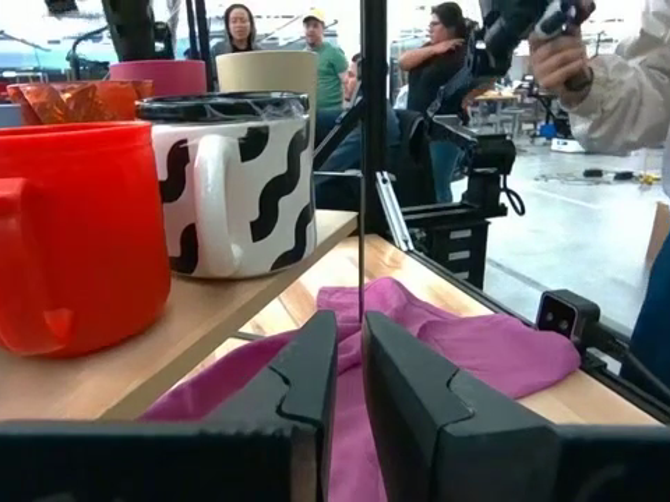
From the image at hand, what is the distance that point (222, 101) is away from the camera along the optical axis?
0.23m

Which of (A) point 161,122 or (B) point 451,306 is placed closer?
(A) point 161,122

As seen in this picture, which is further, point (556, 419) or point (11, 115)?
point (556, 419)

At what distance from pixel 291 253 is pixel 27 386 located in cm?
14.6

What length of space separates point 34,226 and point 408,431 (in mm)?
142

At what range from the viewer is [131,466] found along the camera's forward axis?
3.4cm

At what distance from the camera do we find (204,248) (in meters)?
0.23

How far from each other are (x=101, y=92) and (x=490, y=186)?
2.561ft

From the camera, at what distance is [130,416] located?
166mm

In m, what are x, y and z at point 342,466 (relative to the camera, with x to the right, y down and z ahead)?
(0.005, 0.144, 0.299)

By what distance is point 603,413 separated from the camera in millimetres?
368

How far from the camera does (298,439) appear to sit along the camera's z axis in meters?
0.04

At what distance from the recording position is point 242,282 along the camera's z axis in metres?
0.25

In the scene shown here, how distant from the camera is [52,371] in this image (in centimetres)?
17.4

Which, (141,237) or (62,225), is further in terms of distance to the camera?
(141,237)

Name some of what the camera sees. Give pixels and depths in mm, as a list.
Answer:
- red mug [60, 229]: 154 mm

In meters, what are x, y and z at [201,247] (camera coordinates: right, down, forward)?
(-0.070, -0.002, 0.235)

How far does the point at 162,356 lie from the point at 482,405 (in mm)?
155
